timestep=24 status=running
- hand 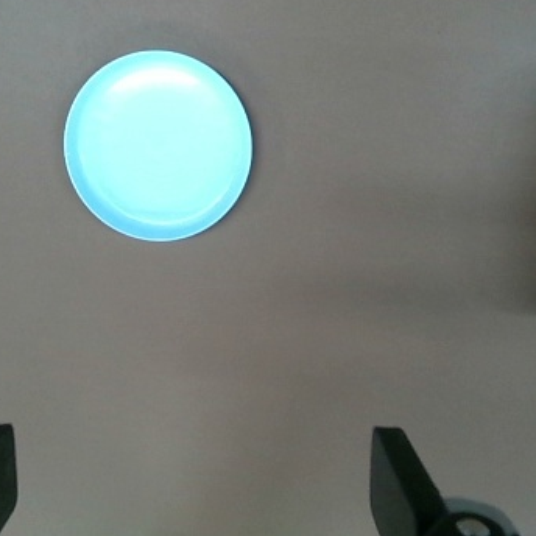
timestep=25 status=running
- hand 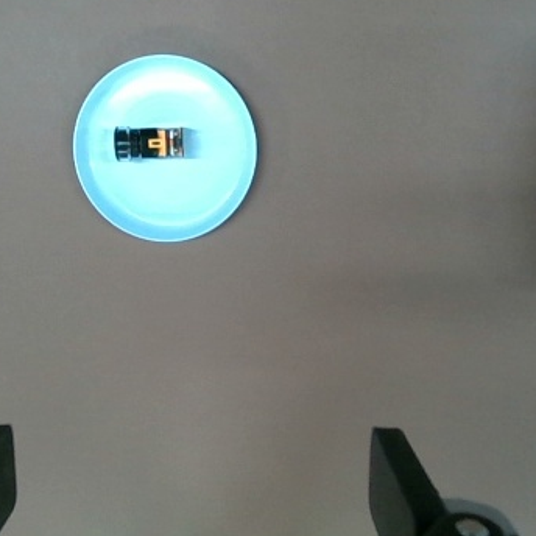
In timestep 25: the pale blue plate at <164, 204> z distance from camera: 62.3 cm.
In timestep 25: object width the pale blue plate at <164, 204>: 18.5 cm.
